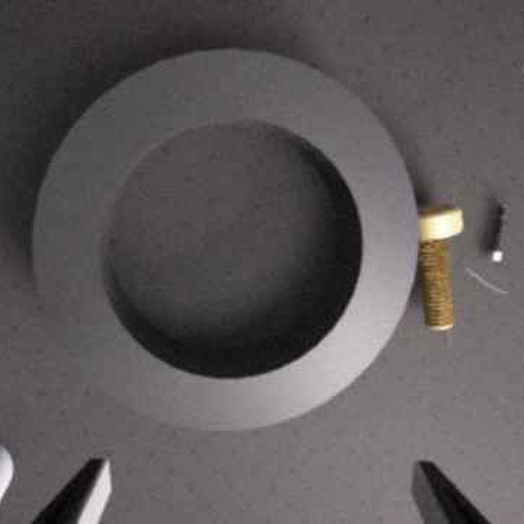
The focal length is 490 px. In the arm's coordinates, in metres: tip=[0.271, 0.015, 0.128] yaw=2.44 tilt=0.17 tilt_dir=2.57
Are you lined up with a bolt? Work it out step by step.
Bolt: pixel (435, 261)
Spot straight below the gripper: (235, 386)
Error right in the picture ≈ 0.068 m
Error up in the picture ≈ 0.034 m
Picture right, in the arm's axes = (cos(yaw), sin(yaw)) = (cos(2.44), sin(2.44)) = (-0.764, 0.645)
Picture up, in the arm's axes = (-sin(yaw), cos(yaw)) = (-0.645, -0.764)
Move = error right × picture right + error up × picture up = 0.068 × (-0.764, 0.645) + 0.034 × (-0.645, -0.764) = (-0.074, 0.018) m
Goal = tip + move = (0.271, 0.015) + (-0.074, 0.018) = (0.197, 0.033) m
Distance to move = √((-0.074)² + 0.018²) = 0.076 m
Lined up (within 0.02 m)? 0.076 ≥ 0.02, so no
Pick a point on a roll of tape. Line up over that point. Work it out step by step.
Roll of tape: pixel (275, 361)
Spot straight below the gripper: (235, 386)
Error right in the picture ≈ 0.014 m
Error up in the picture ≈ 0.005 m
Picture right, in the arm's axes = (cos(yaw), sin(yaw)) = (cos(2.44), sin(2.44)) = (-0.764, 0.645)
Picture up, in the arm's axes = (-sin(yaw), cos(yaw)) = (-0.645, -0.764)
Move = error right × picture right + error up × picture up = 0.014 × (-0.764, 0.645) + 0.005 × (-0.645, -0.764) = (-0.014, 0.005) m
Goal = tip + move = (0.271, 0.015) + (-0.014, 0.005) = (0.257, 0.020) m
Distance to move = √((-0.014)² + 0.005²) = 0.015 m
Lined up before the move (within 0.02 m)? 0.015 < 0.02, so yes
